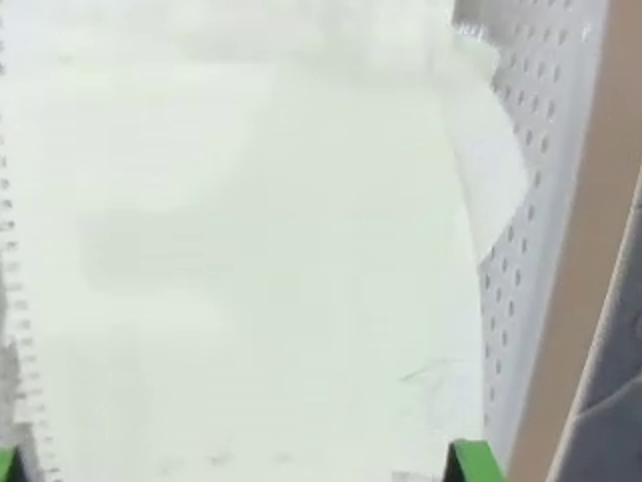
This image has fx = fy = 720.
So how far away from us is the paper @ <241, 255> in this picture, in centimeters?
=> 28.0 centimeters
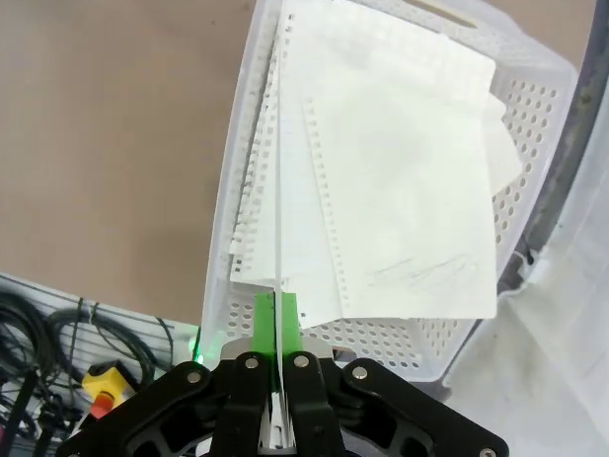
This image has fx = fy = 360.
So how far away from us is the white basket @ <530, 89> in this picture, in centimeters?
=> 22.1 centimeters
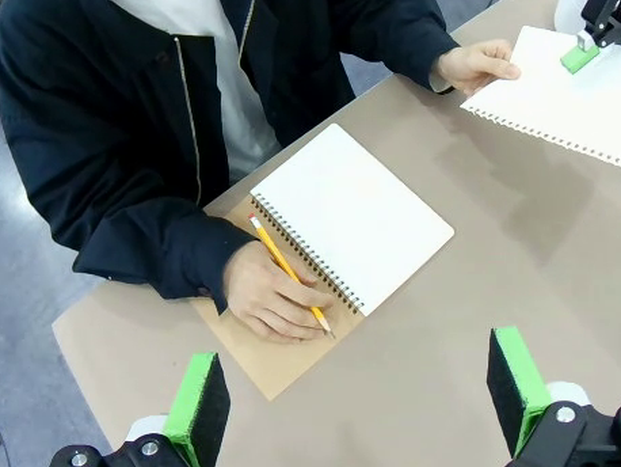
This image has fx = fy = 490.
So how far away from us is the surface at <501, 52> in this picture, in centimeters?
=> 48.6 centimeters
